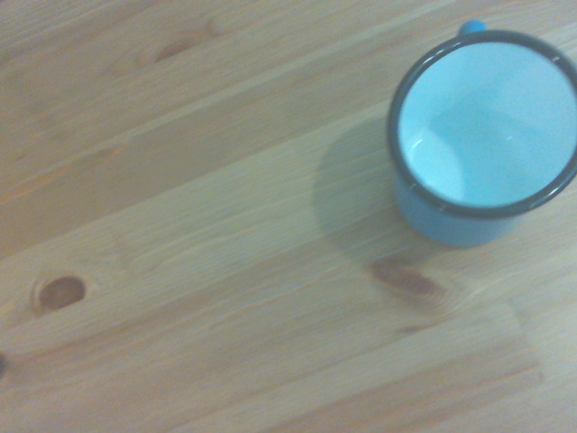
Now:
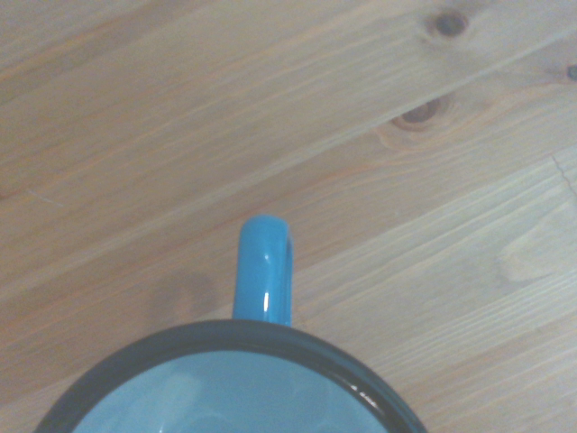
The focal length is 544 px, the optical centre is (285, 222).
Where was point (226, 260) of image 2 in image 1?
[366, 82]
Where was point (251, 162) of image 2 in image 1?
[385, 15]
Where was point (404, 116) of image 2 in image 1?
out of view
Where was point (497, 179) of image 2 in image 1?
[569, 23]
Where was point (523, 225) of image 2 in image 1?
out of view
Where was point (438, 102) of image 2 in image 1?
out of view
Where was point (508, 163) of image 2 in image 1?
out of view
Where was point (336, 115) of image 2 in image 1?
out of view
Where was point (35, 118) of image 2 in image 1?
out of view
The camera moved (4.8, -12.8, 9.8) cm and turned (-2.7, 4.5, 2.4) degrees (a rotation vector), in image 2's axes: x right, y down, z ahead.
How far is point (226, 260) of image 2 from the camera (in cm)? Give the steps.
Same point in image 1: (366, 82)
Lens distortion: small
Corrected for the turn = (366, 82) rotated by (2.7, -4.5, -2.4) degrees = (317, 53)
Shift in y = 53 - 260 = -207 px
Pixels from centre = 53 - 222 = -169 px
Depth = (focal length * move down - pixels from centre * move ahead) / shift = (544 * (-12.8) - (-169) * 9.8) / (-207) = (-6963.2 - (-1656.2)) / (-207) = -5307 / (-207) = 25.6 cm
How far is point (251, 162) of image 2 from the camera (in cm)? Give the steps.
Same point in image 1: (385, 15)
Lens distortion: small
Corrected for the turn = (385, 15) rotated by (2.7, -4.5, -2.4) degrees = (334, -16)
Shift in y = -16 - 162 = -178 px
Pixels from centre = -16 - 222 = -238 px
Depth = (focal length * move down - pixels from centre * move ahead) / shift = (544 * (-12.8) - (-238) * 9.8) / (-178) = (-6963.2 - (-2332.4)) / (-178) = -4630.8 / (-178) = 26.0 cm
